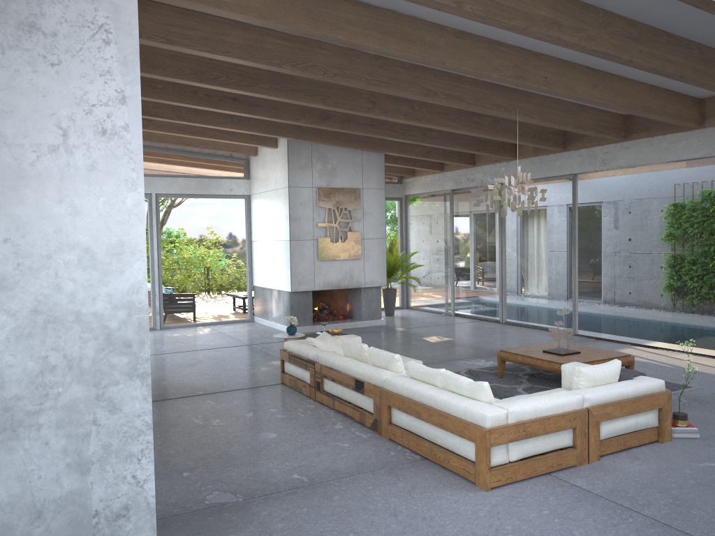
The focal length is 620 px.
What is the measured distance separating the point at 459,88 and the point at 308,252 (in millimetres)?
4653

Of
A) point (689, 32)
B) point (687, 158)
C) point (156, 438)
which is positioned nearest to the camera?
point (156, 438)

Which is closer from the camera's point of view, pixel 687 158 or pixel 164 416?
pixel 164 416

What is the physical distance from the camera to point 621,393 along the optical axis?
191 inches

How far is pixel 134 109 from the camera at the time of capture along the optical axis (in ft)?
7.15

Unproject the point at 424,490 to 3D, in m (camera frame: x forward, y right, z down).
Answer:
(4.21, 0.46, 1.52)

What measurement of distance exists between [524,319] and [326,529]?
866 cm

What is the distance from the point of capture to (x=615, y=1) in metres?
5.53

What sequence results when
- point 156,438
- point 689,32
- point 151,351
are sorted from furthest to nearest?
point 151,351 > point 689,32 > point 156,438

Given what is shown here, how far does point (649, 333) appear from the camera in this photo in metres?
11.0

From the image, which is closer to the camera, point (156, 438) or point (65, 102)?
point (65, 102)

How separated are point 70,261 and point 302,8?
415 centimetres

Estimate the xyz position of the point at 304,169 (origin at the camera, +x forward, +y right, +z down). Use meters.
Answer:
(11.34, -0.98, -1.80)

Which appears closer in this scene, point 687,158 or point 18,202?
point 18,202

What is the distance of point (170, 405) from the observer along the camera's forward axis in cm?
652

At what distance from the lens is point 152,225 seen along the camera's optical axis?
12116mm

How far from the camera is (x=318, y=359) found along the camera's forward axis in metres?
6.59

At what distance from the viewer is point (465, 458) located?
442 cm

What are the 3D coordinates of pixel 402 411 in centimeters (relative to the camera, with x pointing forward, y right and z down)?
(507, 37, 117)

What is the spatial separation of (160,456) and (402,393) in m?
2.02

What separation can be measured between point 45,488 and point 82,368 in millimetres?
414

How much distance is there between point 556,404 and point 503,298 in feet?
25.5

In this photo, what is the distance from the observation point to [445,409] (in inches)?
181
